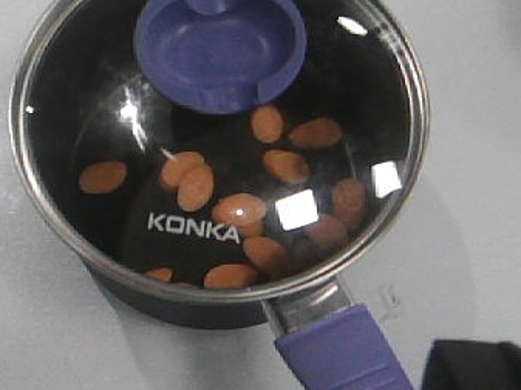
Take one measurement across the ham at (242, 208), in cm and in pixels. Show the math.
Physical size ~ 2.6 cm
Opposite edges: (214, 208), (266, 208)
Size in the image = 266 - 214 = 52 px
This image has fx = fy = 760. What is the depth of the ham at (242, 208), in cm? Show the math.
Depth = focal length * physical size / size in the image = 760 * 2.6 / 52 = 38.0 cm
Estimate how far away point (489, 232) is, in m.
0.386
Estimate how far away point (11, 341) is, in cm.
37.0
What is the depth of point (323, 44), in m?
0.344
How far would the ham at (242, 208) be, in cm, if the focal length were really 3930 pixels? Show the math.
Depth = focal length * physical size / size in the image = 3930 * 2.6 / 52 = 196.5 cm
